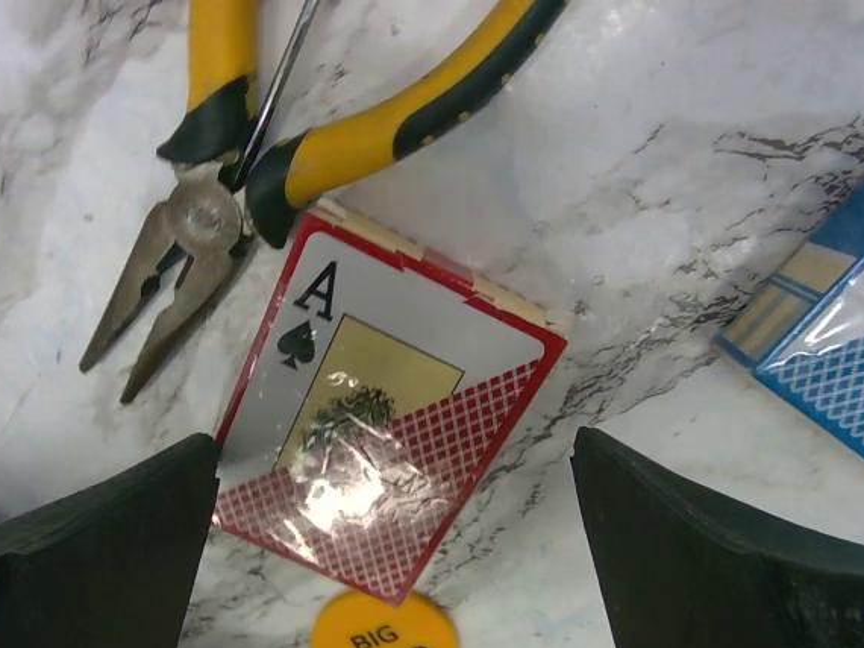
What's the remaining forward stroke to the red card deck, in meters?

0.009 m

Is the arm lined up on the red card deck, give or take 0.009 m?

no

